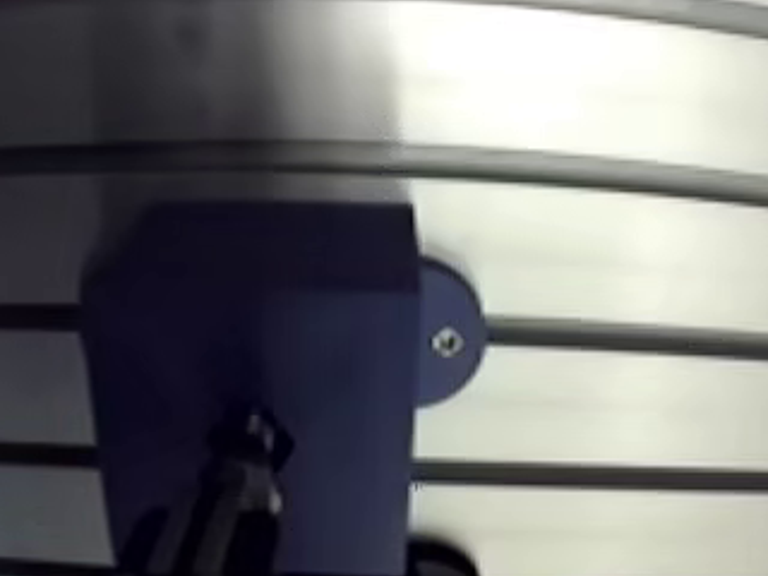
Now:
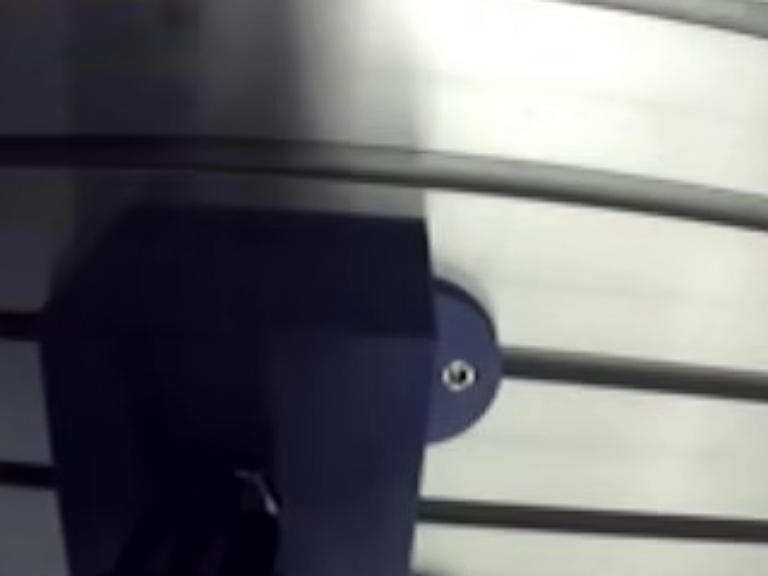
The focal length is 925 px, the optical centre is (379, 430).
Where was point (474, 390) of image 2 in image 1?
[461, 356]
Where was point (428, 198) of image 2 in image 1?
[415, 186]
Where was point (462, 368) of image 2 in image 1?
[450, 336]
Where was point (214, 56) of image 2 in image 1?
[218, 68]
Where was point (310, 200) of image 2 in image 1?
[308, 192]
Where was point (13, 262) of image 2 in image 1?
[42, 260]
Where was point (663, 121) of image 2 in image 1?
[621, 107]
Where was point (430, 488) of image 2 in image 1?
[423, 449]
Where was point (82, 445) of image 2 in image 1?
[117, 409]
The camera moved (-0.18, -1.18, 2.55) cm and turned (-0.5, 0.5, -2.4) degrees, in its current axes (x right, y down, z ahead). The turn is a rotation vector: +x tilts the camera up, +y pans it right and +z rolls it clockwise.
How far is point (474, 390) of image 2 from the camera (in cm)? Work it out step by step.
Match in image 1: (461, 356)
Lens distortion: small
With the camera's turn undone = (461, 356) rotated by (0.5, -0.5, 2.4) degrees = (456, 351)
Parallax in y = 351 − 390 = -39 px
Pixels from centre = 351 − 430 = -79 px
Depth = (focal length × move down − pixels from centre × move ahead) / parallax = (925 × (-1.18) − (-79) × 2.55) / (-39) = (-1091.5 − (-201.45)) / (-39) = -890.05 / (-39) = 22.8 cm
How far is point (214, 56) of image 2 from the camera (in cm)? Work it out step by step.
Match in image 1: (218, 68)
Lens distortion: too large to triangulate
Estimated depth ≈ 20.1 cm
